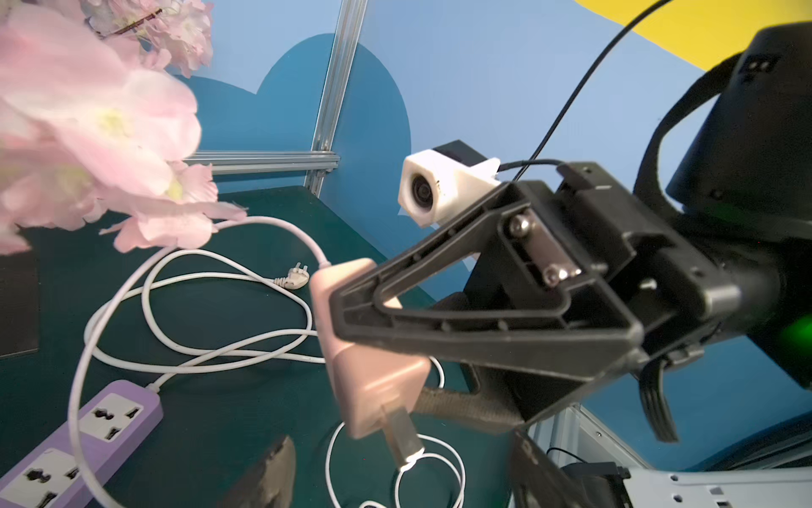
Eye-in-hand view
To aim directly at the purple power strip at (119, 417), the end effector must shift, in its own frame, down.
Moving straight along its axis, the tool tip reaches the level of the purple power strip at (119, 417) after 11 centimeters.
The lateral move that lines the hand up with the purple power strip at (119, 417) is 25 centimeters left.
